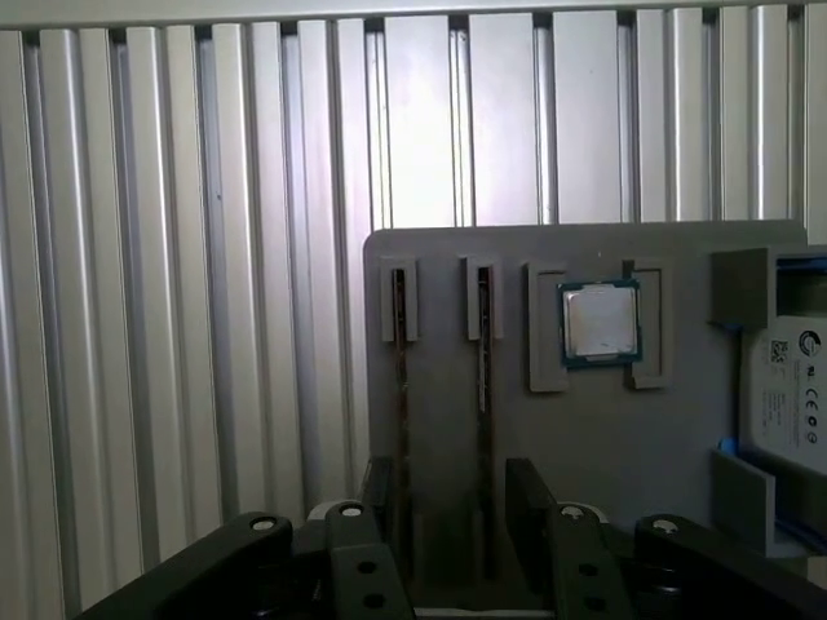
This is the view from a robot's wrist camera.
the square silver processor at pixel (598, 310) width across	1.3 inches.
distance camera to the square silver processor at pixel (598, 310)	8.9 inches.
